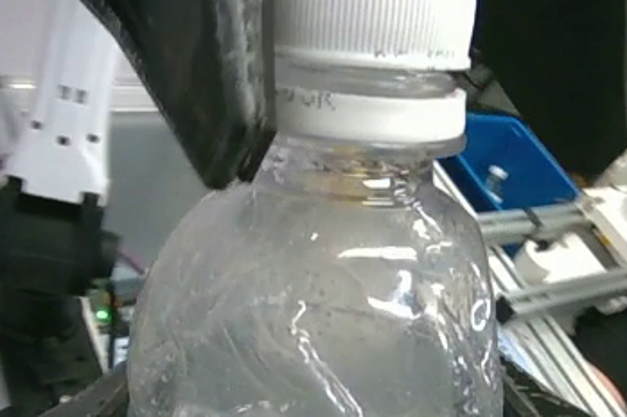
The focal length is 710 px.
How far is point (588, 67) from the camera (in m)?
0.123
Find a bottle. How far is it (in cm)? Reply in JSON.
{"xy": [318, 405], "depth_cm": 8.6}
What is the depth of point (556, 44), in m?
0.127
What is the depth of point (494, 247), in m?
0.867
